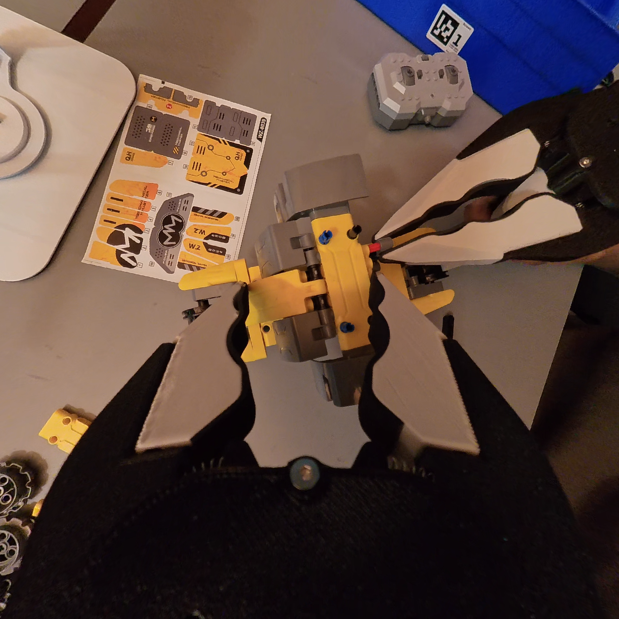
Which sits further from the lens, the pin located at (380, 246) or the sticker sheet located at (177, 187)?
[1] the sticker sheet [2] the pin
[1]
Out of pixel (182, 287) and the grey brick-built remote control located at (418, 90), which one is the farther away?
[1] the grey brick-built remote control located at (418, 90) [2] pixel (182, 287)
[1]
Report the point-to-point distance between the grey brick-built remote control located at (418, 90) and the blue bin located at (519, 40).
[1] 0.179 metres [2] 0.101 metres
[2]
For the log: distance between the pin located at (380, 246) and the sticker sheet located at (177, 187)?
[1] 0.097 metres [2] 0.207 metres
[2]
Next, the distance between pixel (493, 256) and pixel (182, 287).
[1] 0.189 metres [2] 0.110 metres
[1]
